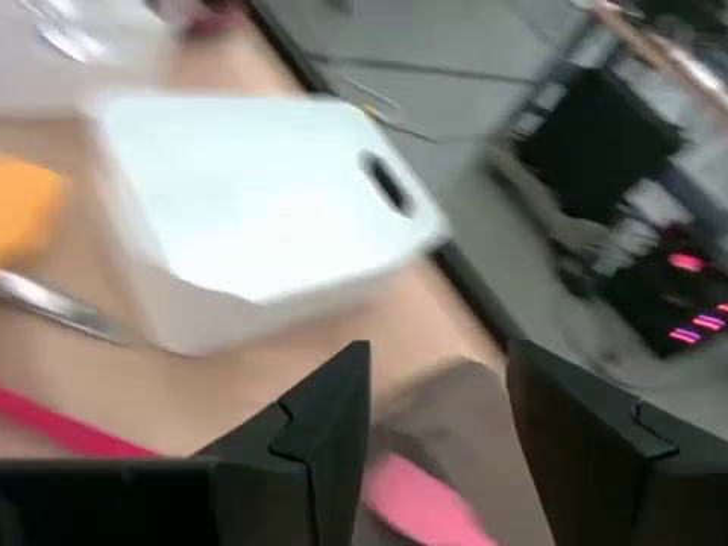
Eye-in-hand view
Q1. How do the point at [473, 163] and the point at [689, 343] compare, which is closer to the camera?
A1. The point at [689, 343]

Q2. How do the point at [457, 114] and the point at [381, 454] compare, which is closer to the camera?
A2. The point at [381, 454]

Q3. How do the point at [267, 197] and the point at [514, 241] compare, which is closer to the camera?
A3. The point at [267, 197]

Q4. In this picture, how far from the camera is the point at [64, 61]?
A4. Roughly 0.32 meters

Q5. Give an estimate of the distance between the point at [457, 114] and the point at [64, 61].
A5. Roughly 2.76 meters

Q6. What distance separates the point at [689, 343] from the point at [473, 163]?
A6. Roughly 1.32 meters

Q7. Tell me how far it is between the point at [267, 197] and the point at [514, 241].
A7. Roughly 2.07 meters

